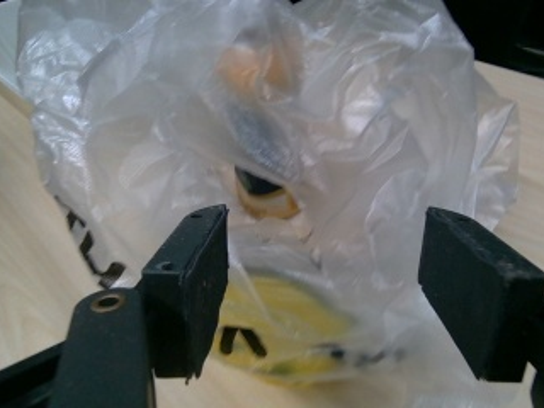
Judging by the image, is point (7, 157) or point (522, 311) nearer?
point (522, 311)

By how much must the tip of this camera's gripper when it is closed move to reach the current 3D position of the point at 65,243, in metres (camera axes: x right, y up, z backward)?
(-0.183, -0.026, -0.198)

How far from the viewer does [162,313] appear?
0.066m

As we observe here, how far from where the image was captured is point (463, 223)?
8.6 cm

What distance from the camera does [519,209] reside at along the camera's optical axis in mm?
288

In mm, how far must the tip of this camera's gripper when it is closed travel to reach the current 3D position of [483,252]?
48

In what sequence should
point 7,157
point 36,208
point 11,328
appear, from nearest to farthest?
point 11,328 < point 36,208 < point 7,157

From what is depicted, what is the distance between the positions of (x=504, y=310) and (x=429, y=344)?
0.174 m

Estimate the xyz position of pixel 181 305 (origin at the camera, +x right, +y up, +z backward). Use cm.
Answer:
(-1.6, -1.8, -6.5)

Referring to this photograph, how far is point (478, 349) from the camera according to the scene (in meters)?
0.074

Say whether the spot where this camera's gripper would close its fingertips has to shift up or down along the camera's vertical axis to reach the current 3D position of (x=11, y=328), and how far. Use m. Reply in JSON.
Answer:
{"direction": "down", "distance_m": 0.080}

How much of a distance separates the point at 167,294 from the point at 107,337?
0.039 ft

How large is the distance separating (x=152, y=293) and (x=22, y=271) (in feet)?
0.956

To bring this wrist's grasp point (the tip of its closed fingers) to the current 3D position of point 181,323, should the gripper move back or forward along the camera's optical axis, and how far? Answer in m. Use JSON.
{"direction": "back", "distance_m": 0.046}

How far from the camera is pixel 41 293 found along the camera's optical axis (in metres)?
0.280

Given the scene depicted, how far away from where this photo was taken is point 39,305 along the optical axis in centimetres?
27.4

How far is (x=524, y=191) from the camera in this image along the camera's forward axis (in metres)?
0.301

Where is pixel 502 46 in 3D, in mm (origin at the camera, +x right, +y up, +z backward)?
(787, 537, -1218)

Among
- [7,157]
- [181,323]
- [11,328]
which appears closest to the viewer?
[181,323]

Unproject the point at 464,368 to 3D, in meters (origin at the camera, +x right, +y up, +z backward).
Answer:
(0.114, -0.097, -0.212)

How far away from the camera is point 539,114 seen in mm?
368

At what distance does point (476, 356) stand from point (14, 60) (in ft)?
2.094

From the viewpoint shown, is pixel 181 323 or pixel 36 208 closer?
pixel 181 323

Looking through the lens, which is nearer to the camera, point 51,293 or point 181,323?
point 181,323

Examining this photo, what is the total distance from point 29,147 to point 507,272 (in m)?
0.467

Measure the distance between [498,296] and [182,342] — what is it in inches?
2.33

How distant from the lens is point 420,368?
0.215 m
